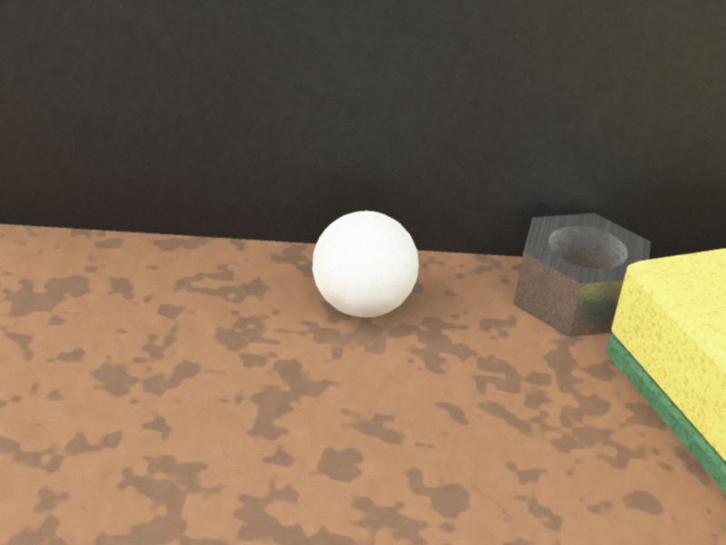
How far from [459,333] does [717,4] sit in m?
0.105

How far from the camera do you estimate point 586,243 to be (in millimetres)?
320

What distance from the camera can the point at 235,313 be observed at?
0.299 m

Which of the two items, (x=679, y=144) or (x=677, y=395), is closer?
(x=677, y=395)

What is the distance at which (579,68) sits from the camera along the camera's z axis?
301mm

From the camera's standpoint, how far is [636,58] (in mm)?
300

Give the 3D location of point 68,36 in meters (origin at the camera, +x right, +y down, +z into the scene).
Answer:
(-0.074, -0.059, 0.293)

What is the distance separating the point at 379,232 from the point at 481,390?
0.150 ft

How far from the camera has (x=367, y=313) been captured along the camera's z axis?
29.3 cm

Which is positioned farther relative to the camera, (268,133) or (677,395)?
(268,133)

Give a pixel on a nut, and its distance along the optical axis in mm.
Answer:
(573, 286), 296 mm

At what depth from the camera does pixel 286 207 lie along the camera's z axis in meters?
0.323

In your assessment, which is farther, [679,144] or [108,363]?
[679,144]

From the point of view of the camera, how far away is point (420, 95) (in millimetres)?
305

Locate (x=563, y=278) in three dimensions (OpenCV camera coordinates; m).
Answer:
(0.051, 0.002, 0.297)

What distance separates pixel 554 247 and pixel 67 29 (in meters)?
0.140

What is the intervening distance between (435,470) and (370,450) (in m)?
0.015

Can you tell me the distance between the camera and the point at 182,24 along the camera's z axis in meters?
0.292
